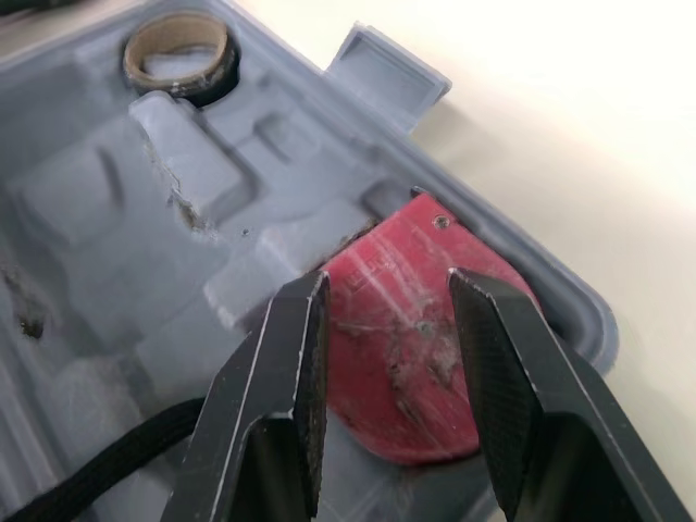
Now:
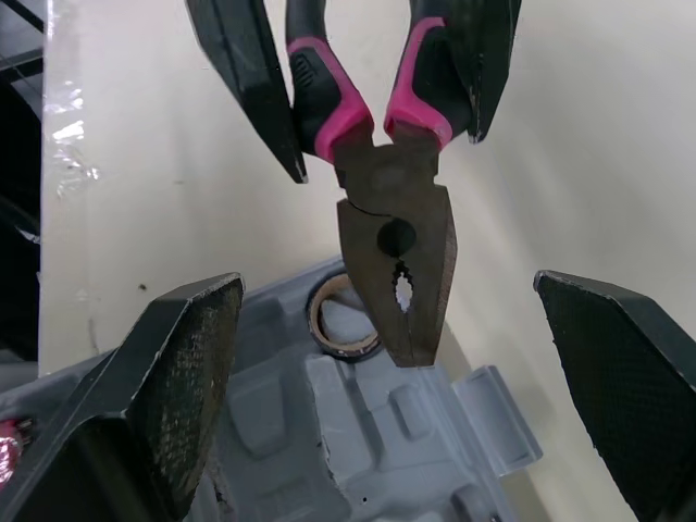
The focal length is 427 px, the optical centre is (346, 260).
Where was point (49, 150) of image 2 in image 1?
out of view
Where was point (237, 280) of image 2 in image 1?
on the gripper
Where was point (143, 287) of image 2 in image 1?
out of view
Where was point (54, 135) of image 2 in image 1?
out of view
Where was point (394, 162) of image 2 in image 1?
moved
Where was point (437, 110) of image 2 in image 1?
out of view
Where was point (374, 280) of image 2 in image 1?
moved
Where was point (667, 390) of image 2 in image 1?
on the gripper
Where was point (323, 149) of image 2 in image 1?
out of view
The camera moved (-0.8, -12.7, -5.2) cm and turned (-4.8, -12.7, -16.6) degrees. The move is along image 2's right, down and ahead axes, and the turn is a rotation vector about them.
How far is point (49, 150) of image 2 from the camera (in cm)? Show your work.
Same point in image 1: out of view, so can't triangulate
Depth by eye ~ 29.2 cm
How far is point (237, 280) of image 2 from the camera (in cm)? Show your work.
Same point in image 1: it moves with the camera, so can't triangulate
Depth by eye ~ 10.1 cm
